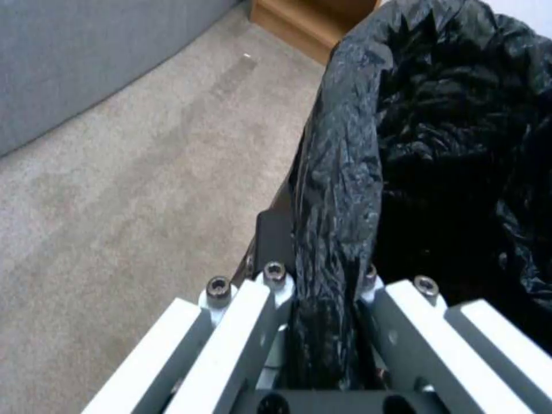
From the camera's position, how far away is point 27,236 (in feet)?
1.295

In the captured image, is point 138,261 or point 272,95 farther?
point 272,95

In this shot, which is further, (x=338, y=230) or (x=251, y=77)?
(x=251, y=77)

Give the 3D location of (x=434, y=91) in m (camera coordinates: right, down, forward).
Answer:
(0.095, -0.051, 0.166)

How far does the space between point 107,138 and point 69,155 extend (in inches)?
2.60

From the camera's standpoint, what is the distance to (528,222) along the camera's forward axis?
0.180 m

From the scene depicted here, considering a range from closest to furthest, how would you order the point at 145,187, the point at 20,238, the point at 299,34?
the point at 20,238 → the point at 145,187 → the point at 299,34

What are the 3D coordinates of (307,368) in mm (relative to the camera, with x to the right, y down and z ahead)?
(10, 39, 91)

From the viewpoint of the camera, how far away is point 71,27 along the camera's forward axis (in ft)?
1.497

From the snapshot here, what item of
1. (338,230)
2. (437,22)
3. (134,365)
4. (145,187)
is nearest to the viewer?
(134,365)

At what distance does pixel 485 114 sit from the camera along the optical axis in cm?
16.9

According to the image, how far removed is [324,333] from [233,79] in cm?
73.7

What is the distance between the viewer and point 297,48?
985 millimetres

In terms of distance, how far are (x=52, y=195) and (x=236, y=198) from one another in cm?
29.5

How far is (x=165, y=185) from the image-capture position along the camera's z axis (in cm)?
51.1

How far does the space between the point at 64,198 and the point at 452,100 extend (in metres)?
0.517

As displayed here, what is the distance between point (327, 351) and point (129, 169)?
508mm

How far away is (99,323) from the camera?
366 millimetres

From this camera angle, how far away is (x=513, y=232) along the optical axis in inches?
7.37

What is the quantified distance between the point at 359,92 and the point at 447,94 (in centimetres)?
9.1

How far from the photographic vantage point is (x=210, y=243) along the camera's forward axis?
0.478 metres

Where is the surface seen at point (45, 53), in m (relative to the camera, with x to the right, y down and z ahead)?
(-0.358, -0.179, 0.433)

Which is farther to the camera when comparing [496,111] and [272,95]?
[272,95]
